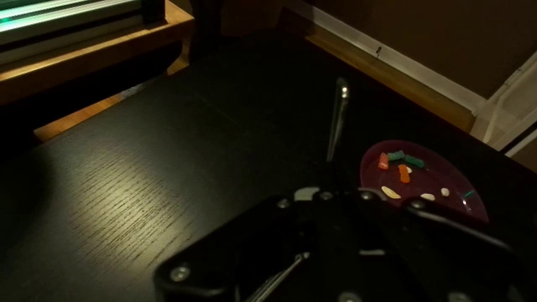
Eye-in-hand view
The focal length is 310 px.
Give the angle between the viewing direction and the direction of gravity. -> Approximately 42°.
